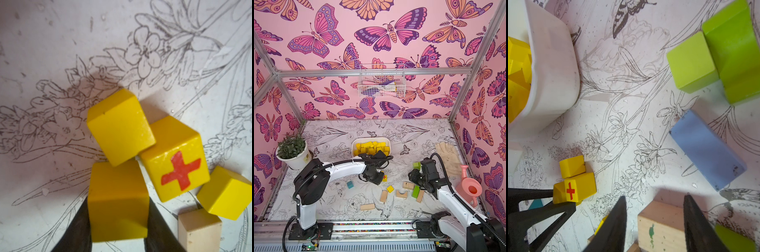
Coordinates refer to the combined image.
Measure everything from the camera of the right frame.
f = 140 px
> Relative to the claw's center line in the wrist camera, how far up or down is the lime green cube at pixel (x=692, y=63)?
7.8 centimeters up
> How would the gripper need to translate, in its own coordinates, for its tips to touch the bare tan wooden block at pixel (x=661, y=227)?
0.6 centimeters right, 4.1 centimeters down, 1.0 centimeters forward
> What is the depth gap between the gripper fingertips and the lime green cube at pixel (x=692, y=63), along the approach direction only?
4.9 centimeters
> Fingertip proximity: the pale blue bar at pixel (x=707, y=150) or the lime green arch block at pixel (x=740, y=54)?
The pale blue bar
